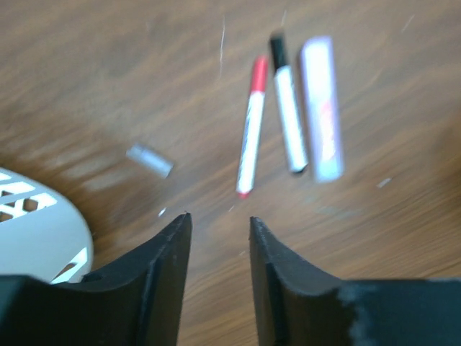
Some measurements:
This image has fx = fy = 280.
Does the tiny pale grey cap near (150, 160) have a width smaller than 2.8 centimeters?
Answer:
yes
Starting from the tiny pale grey cap near (150, 160), which way in the image do you go to reach the white slatted basket near (36, 227): up or down?
Answer:
down
State whether the white slatted basket near (36, 227) lies to the right or left of the tiny pale grey cap near (150, 160) as seen in the image.
Answer:
left
